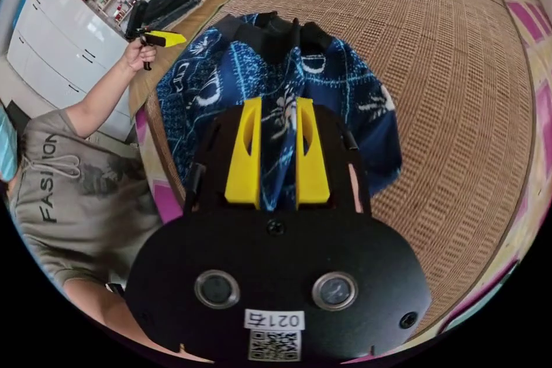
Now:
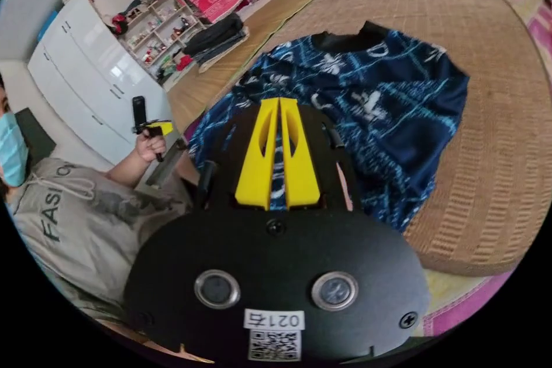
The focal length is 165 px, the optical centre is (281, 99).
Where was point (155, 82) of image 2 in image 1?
[125, 40]
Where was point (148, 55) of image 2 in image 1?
[118, 11]
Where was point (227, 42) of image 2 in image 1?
[180, 9]
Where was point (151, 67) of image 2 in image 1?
[121, 24]
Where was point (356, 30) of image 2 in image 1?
[300, 24]
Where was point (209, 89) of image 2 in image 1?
[155, 70]
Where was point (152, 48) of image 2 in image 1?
[123, 3]
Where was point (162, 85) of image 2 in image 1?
[131, 43]
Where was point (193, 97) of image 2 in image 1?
[144, 74]
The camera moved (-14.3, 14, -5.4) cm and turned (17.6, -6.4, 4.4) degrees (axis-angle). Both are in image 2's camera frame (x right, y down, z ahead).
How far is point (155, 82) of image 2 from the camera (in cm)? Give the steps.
Same point in image 1: (125, 40)
Lens distortion: too large to triangulate
Depth by eye ≈ 180.7 cm
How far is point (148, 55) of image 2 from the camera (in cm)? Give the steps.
Same point in image 1: (118, 11)
Lens distortion: too large to triangulate
Depth by eye ≈ 202.1 cm
